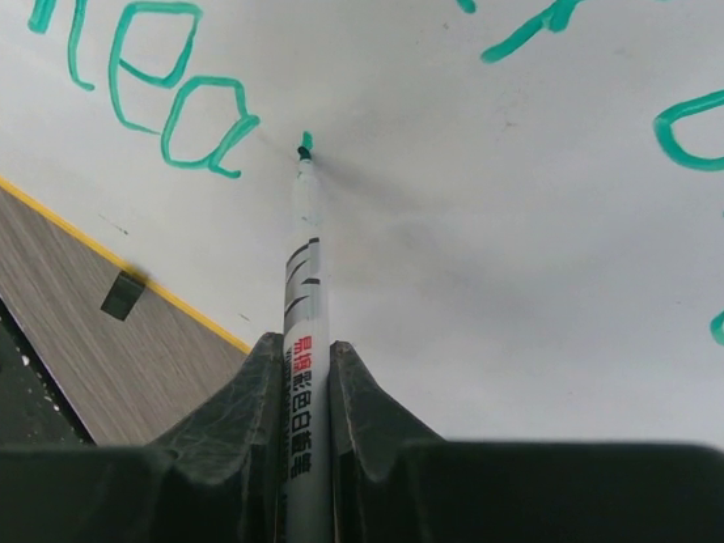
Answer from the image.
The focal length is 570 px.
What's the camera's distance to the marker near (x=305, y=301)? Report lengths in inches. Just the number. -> 5.1
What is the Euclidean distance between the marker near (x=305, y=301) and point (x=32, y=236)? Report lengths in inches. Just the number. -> 8.3
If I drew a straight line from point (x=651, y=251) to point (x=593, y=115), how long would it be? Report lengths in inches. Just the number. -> 1.6
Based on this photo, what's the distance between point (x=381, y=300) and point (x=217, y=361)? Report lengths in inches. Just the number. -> 5.4
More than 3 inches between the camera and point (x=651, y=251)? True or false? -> True.
